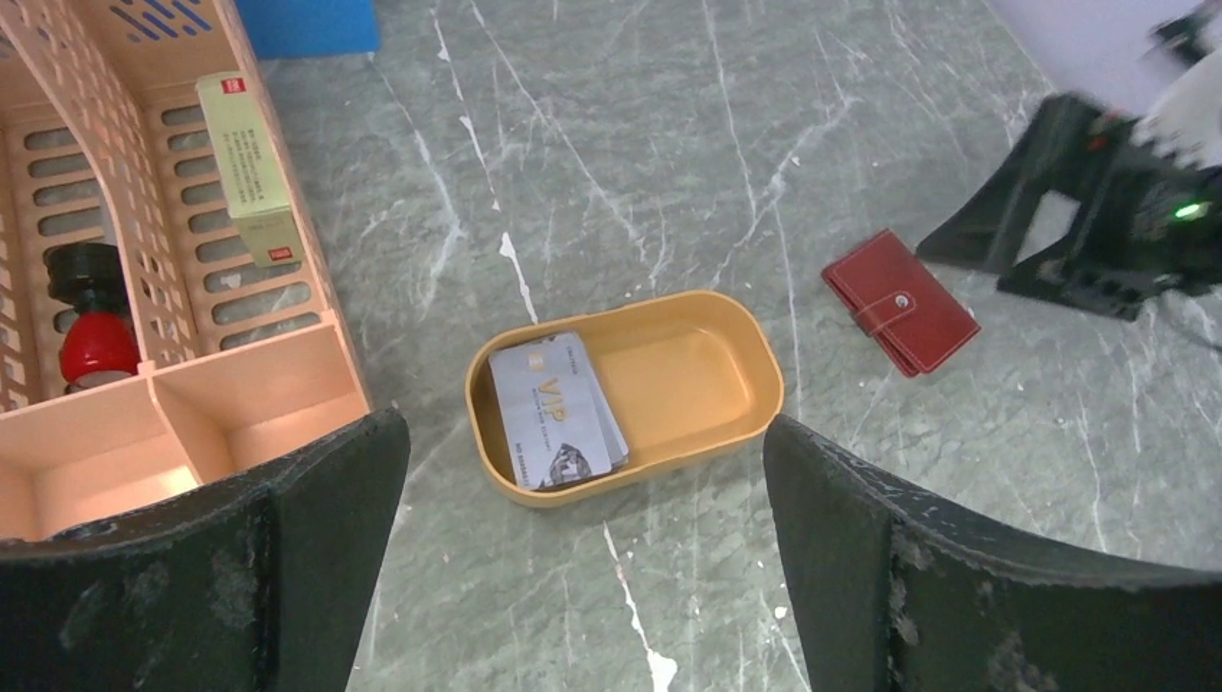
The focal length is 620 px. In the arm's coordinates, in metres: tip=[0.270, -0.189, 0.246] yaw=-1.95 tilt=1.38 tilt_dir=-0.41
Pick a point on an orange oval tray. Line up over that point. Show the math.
Orange oval tray: pixel (751, 368)
Spot straight below the gripper: (520, 570)
Error right in the image ≈ 0.140 m
Error up in the image ≈ 0.130 m
Image right, in the arm's axes = (cos(yaw), sin(yaw)) = (cos(-1.95), sin(-1.95)) = (-0.370, -0.929)
Image up, in the arm's axes = (-sin(yaw), cos(yaw)) = (0.929, -0.370)
Move = error right × image right + error up × image up = 0.140 × (-0.370, -0.929) + 0.130 × (0.929, -0.370) = (0.069, -0.178) m
New position = tip + move = (0.270, -0.189) + (0.069, -0.178) = (0.339, -0.367) m
Length of the move = √(0.069² + (-0.178)²) = 0.191 m
Lined up before moving (within 0.02 m)? 0.191 ≥ 0.02, so no
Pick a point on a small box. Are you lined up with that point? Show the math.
Small box: pixel (247, 165)
Spot straight below the gripper: (520, 570)
Error right in the image ≈ -0.183 m
Error up in the image ≈ 0.210 m
Image right, in the arm's axes = (cos(yaw), sin(yaw)) = (cos(-1.95), sin(-1.95)) = (-0.370, -0.929)
Image up, in the arm's axes = (-sin(yaw), cos(yaw)) = (0.929, -0.370)
Move = error right × image right + error up × image up = -0.183 × (-0.370, -0.929) + 0.210 × (0.929, -0.370) = (0.263, 0.092) m
New position = tip + move = (0.270, -0.189) + (0.263, 0.092) = (0.533, -0.097) m
Length of the move = √(0.263² + 0.092²) = 0.279 m
Lined up (within 0.02 m)? 0.279 ≥ 0.02, so no
